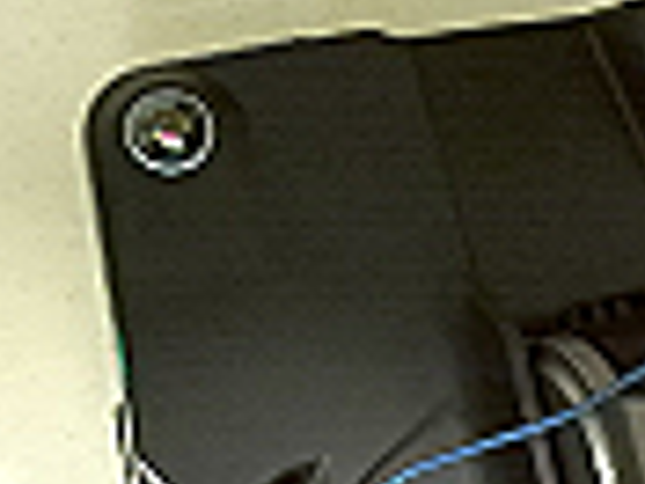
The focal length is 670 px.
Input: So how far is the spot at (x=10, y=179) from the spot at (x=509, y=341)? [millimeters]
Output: 541mm.
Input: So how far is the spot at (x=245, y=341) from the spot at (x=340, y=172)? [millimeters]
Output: 123mm.
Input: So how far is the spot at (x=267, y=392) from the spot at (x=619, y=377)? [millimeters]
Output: 204mm.
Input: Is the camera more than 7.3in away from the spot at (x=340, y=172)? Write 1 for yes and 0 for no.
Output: 1
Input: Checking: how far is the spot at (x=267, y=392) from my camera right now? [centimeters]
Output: 41.5cm.
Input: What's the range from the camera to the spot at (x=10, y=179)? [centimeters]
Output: 71.0cm.
